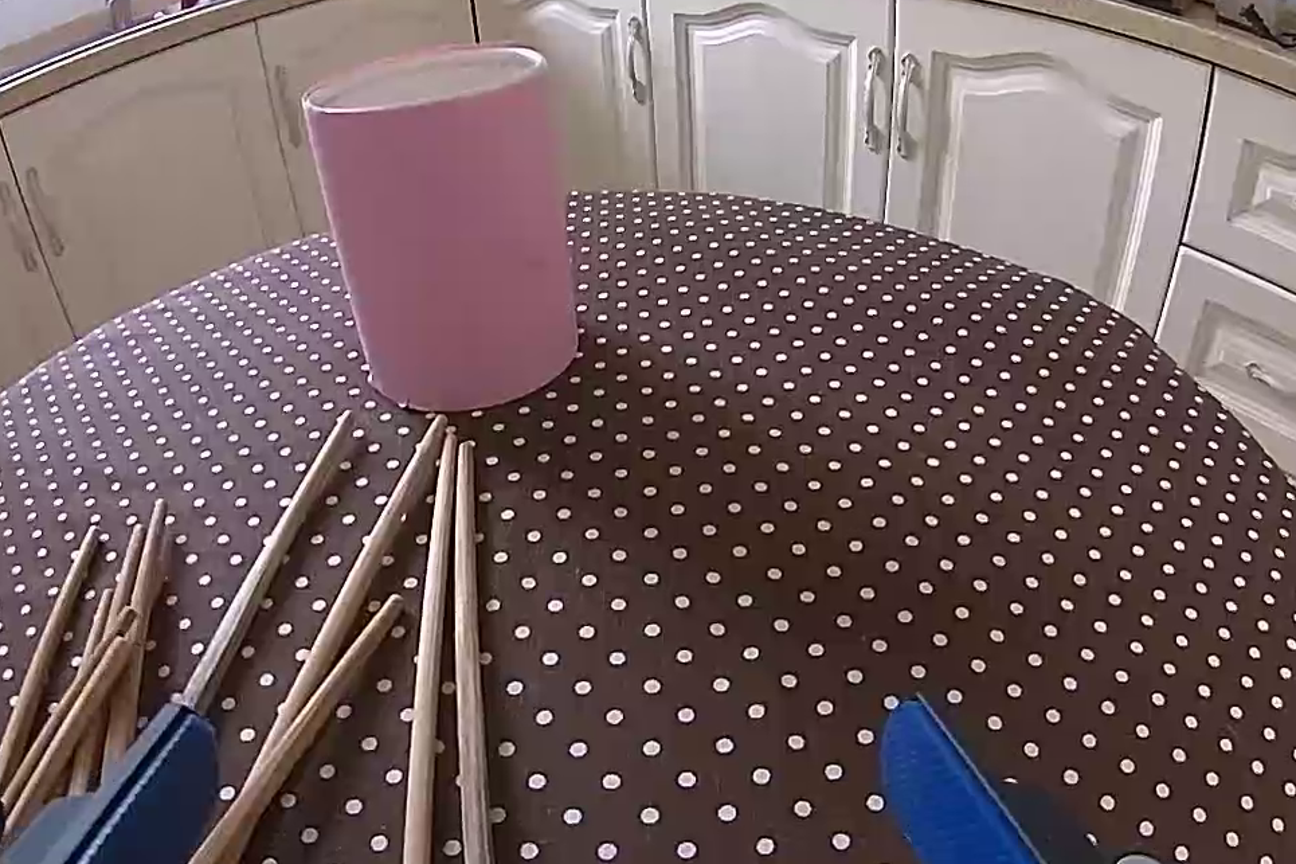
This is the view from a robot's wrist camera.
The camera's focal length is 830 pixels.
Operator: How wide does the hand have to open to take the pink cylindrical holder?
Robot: 7.7 centimetres
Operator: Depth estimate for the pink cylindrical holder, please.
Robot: 23.3 centimetres
